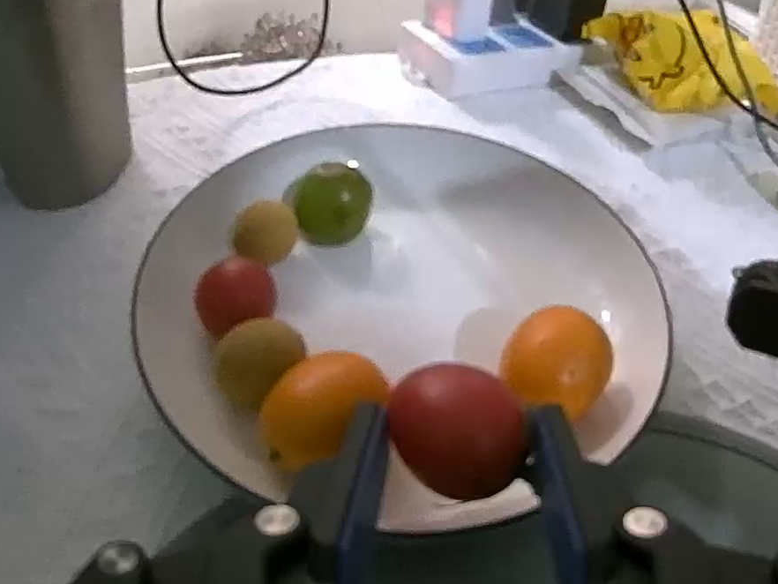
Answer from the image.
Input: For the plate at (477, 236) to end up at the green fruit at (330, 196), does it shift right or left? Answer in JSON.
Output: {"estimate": "left"}
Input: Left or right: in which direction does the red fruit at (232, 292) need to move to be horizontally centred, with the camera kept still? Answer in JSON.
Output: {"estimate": "right"}
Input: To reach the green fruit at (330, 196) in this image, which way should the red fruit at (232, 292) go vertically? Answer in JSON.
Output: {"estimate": "up"}
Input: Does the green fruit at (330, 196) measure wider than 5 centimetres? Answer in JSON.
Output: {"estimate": false}
